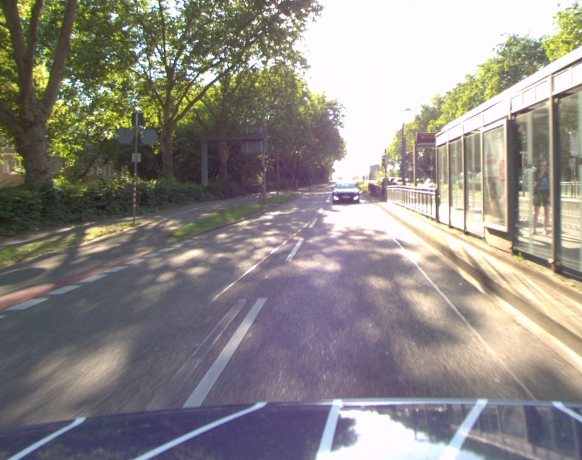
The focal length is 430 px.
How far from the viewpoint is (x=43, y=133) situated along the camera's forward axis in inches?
586

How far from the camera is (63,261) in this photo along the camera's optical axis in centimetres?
999

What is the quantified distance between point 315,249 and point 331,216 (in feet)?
29.7

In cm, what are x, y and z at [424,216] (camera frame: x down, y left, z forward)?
(-50, -482, 1484)

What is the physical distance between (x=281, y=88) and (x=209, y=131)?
23.1ft

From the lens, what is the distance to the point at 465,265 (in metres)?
7.22

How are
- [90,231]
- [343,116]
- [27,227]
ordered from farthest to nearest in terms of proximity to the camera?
[343,116] → [90,231] → [27,227]

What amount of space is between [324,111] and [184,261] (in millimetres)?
46998

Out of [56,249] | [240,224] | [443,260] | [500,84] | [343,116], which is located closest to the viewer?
[443,260]

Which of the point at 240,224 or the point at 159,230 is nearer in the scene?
the point at 159,230

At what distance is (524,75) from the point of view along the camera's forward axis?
152 ft

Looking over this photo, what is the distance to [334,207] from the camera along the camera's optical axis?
79.9ft

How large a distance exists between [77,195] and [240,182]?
80.0ft

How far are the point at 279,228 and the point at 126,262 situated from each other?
6.12 meters

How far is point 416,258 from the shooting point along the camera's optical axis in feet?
28.9

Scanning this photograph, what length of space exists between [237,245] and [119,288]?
443cm

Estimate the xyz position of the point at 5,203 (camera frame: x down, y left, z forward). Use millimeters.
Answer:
(-823, 7917, 13009)

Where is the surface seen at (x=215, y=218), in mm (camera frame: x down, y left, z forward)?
(-523, 2971, 17972)

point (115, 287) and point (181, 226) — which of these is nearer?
point (115, 287)

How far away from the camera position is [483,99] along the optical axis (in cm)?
5536

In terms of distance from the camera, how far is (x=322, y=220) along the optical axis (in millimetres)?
17465

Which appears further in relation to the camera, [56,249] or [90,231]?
[90,231]

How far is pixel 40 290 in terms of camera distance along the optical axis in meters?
7.72
